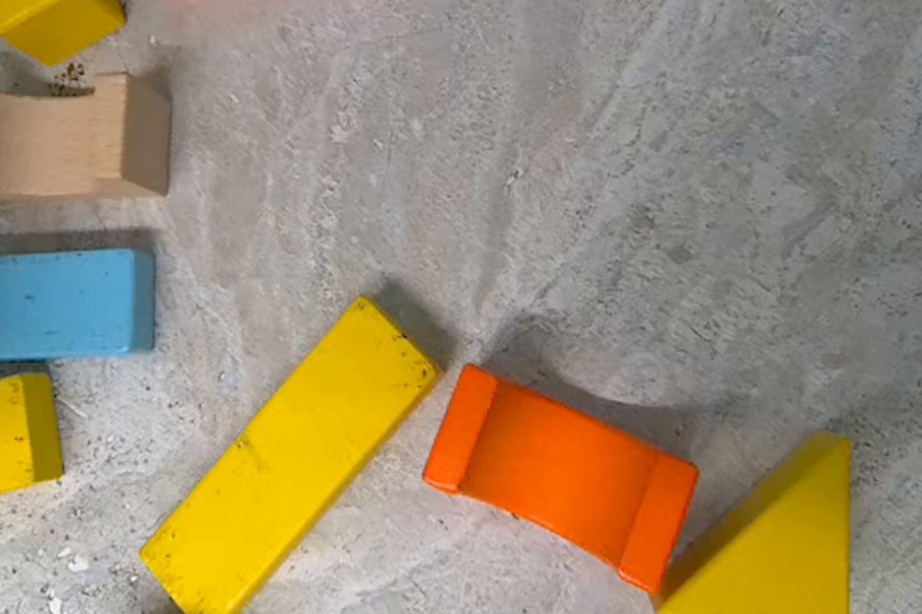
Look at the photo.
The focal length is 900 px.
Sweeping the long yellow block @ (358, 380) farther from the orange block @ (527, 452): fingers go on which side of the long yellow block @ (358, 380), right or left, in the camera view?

right

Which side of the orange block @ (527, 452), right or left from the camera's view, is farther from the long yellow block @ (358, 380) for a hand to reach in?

right

